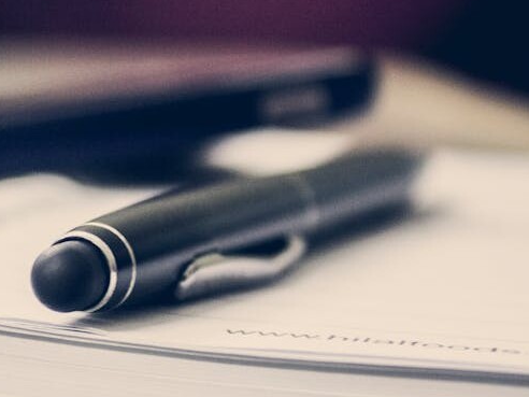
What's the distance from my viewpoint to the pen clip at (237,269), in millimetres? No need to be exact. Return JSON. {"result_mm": 259}
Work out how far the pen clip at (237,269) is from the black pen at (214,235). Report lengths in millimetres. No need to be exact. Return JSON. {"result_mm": 5}
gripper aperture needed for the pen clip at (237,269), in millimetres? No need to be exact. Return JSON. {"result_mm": 4}
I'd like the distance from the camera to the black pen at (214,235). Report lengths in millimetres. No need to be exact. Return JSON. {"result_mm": 258}
